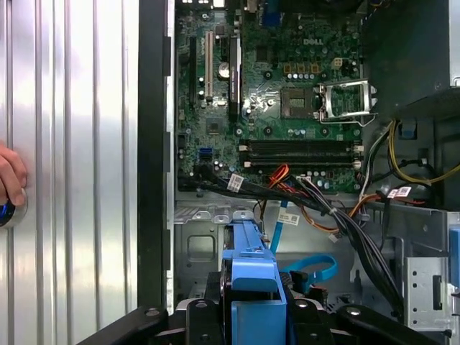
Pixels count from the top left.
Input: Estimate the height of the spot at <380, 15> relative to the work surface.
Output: Its height is 1.7 inches.
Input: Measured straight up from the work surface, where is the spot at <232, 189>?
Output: Its height is 3.3 inches.
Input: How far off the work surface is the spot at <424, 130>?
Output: Its height is 0.0 inches.
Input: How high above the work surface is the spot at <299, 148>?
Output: Its height is 0.8 inches.
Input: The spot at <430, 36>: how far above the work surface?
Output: It's 5.0 inches up.
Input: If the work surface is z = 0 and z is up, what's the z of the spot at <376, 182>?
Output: It's 0.0 inches up.
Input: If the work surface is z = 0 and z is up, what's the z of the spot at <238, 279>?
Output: Its height is 10.8 inches.
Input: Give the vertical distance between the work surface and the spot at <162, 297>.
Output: Its height is 6.7 inches.
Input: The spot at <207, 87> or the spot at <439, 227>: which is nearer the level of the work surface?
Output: It's the spot at <207, 87>.
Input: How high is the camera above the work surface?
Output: It's 15.3 inches up.
